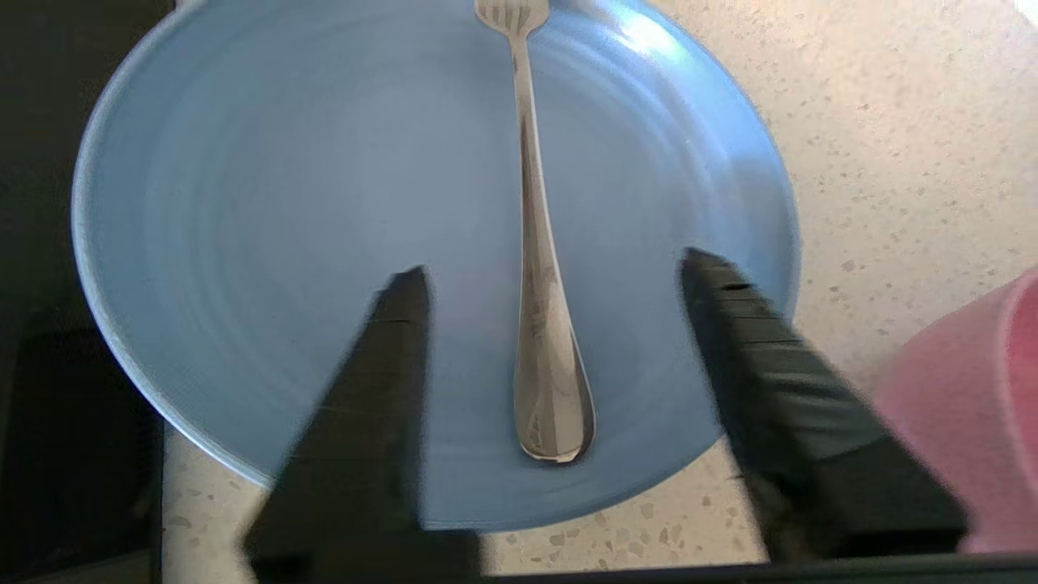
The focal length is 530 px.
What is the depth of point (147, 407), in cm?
13.3
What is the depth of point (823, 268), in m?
0.196
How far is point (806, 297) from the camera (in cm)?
18.9
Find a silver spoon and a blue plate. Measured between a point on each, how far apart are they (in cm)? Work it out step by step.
Silver spoon: at (553, 394), depth ≈ 14.4 cm
Blue plate: at (297, 167), depth ≈ 16.5 cm
Offset across the image ≈ 10.4 cm
Depth offset = 16.5 - 14.4 = 2.1 cm
Distance = √(offset across the image² + depth offset²) = √(10.4² + 2.1²) = 10.6 cm
